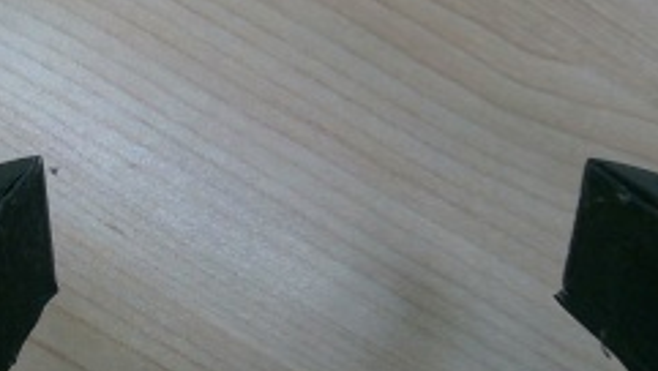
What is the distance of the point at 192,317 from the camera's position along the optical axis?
123mm

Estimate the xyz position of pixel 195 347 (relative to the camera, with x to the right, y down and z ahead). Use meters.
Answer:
(-0.028, 0.033, 0.122)

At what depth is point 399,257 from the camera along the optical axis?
135 millimetres

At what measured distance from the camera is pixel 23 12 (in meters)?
0.135

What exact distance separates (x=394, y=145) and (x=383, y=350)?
4.6 cm

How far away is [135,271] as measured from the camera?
123 millimetres

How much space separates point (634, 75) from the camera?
0.159 m

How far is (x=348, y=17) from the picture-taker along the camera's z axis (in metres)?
0.150

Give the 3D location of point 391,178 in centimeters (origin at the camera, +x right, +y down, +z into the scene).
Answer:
(1.4, -0.2, 14.0)

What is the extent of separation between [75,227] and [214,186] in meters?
0.032

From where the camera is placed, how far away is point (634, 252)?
0.084 metres

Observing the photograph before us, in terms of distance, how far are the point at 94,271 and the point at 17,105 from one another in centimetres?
4.3

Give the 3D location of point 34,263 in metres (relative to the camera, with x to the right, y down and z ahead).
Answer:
(-0.043, 0.012, 0.083)

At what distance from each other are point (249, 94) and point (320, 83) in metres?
0.018

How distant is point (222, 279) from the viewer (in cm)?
12.7

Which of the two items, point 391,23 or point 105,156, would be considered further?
point 391,23

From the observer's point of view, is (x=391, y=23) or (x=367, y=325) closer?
(x=367, y=325)

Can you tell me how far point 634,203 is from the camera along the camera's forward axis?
0.083 m

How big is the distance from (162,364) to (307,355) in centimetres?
3.0

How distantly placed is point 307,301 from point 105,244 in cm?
4.5
